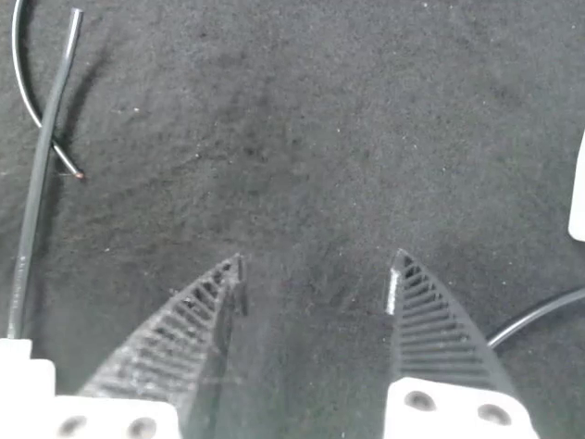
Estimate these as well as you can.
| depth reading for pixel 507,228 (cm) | 16.3 |
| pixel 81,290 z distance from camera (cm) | 16.4 |
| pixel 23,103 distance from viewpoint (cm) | 17.7 |
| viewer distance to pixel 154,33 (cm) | 18.0 |
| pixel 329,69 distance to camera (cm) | 17.5 |
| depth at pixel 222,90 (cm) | 17.5 |
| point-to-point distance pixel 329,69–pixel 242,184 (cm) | 6.1 |
